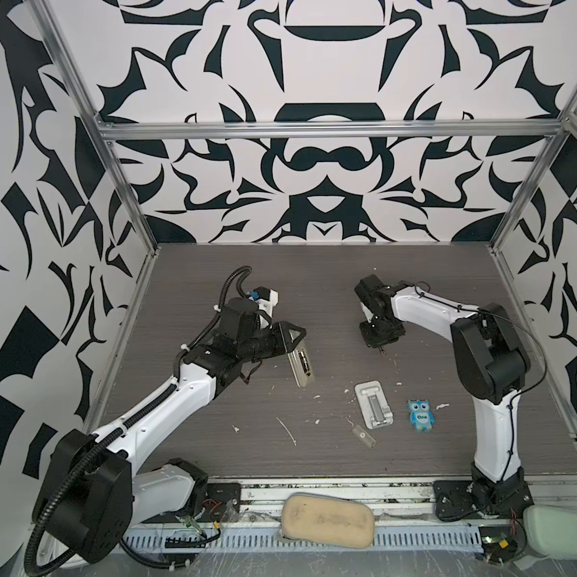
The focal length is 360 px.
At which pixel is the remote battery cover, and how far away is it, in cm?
(359, 431), 84.4 cm
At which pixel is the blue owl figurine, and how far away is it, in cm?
(421, 416), 85.2 cm
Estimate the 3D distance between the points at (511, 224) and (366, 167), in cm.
52.3
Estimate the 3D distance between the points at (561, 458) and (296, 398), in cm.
61.0
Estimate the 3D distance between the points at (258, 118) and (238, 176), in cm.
19.2
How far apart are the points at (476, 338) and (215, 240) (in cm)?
94.7
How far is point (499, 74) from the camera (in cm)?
86.5
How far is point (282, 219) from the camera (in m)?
1.20
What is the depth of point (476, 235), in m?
1.25
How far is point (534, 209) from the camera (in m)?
1.08
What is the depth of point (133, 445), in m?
0.44
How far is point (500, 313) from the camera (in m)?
0.57
